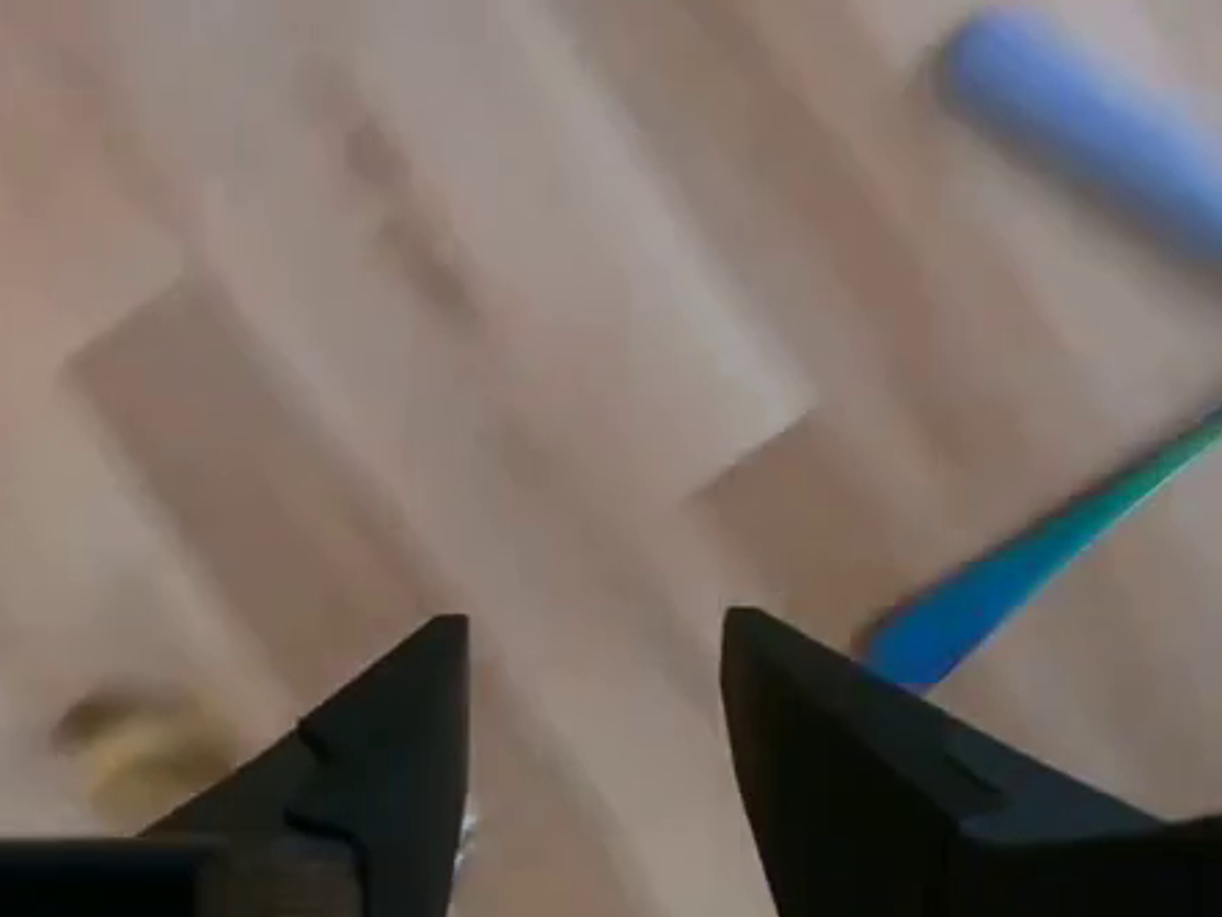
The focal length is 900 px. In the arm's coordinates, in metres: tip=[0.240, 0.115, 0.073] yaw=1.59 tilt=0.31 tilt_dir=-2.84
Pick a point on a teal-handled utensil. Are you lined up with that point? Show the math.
Teal-handled utensil: pixel (1022, 81)
Spot straight below the gripper: (599, 563)
Offset right in the image ≈ 0.086 m
Offset up in the image ≈ 0.099 m
Image right, in the arm's axes = (cos(yaw), sin(yaw)) = (cos(1.59), sin(1.59)) = (-0.019, 1.000)
Image up, in the arm's axes = (-sin(yaw), cos(yaw)) = (-1.000, -0.019)
Move = offset right * image right + offset up * image up = 0.086 * (-0.019, 1.000) + 0.099 * (-1.000, -0.019) = (-0.101, 0.084) m
Goal = tip + move = (0.240, 0.115) + (-0.101, 0.084) = (0.139, 0.199) m
Distance to move = sqrt((-0.101)^2 + 0.084^2) = 0.131 m
Lined up (within 0.02 m)? 0.131 >= 0.02, so no
